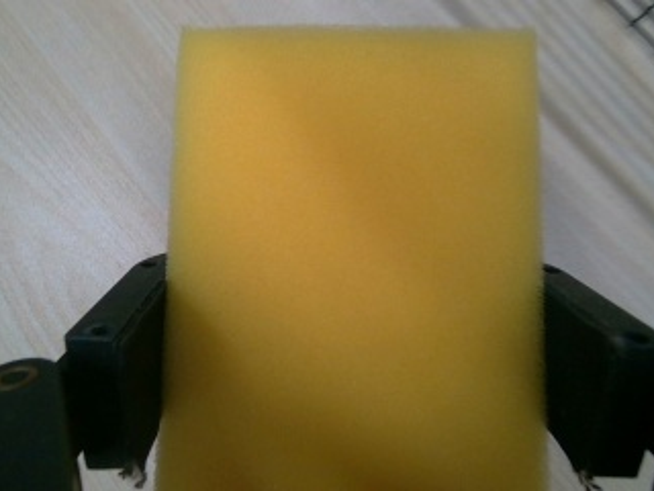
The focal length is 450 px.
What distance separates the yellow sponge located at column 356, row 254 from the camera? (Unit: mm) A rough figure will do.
77 millimetres

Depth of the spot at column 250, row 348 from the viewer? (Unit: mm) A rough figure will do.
76 millimetres

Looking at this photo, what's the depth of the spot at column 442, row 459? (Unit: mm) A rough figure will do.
76 millimetres

